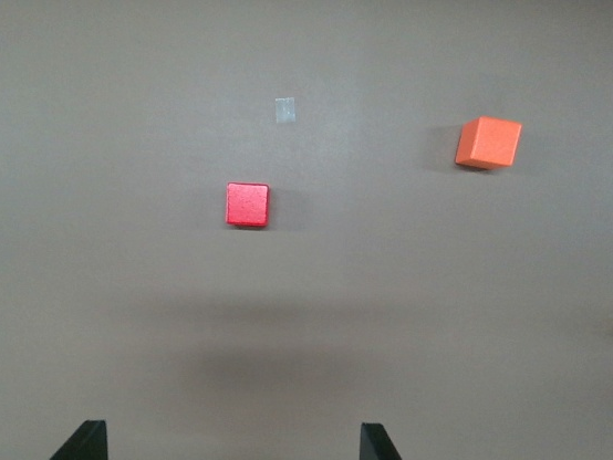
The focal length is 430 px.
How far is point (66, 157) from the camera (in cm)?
55.7
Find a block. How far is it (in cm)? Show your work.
Position in the image: (488, 143)
Endpoints: (461, 137), (516, 149)
Apparent size = sqrt((516 - 461)^2 + (149 - 137)^2) = 56 px
Physical size ≈ 6.2 cm
Distance = focal length * physical size / apparent size = 430 * 6.2 / 56 = 47.6 cm
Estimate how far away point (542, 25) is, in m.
0.51
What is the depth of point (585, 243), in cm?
54.6
